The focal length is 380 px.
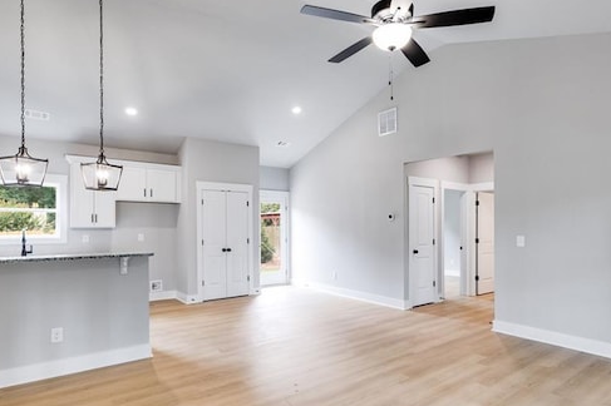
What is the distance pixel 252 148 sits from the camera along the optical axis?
292 inches

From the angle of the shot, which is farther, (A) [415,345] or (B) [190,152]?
(B) [190,152]

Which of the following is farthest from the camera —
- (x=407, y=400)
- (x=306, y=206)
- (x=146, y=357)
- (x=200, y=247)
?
(x=306, y=206)

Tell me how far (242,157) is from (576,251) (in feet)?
17.9

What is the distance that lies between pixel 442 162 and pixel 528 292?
2896 mm

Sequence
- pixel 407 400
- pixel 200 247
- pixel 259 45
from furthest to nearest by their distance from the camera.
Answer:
pixel 200 247 → pixel 259 45 → pixel 407 400

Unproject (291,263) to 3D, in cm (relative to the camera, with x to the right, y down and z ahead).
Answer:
(-30, 138, 855)

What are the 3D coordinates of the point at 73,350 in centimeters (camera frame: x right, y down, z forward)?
(-216, 138, 356)

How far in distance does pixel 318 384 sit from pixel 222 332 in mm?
1938

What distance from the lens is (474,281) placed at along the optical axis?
696 centimetres

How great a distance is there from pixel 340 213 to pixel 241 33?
3.63 metres

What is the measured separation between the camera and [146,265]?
13.3ft

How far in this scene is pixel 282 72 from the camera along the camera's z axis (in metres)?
5.39

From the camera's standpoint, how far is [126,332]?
12.6ft

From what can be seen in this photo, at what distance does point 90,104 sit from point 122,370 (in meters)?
3.73

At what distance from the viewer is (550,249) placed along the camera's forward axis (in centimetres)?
421

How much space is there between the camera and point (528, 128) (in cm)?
446

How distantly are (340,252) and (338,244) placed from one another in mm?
155

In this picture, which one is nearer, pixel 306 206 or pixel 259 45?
pixel 259 45

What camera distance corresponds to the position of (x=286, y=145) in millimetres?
7533

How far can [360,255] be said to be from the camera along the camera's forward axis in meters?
6.66

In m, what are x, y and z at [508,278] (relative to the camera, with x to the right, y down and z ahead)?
(2.50, 0.93, 4.55)

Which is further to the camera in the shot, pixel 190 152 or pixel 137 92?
pixel 190 152
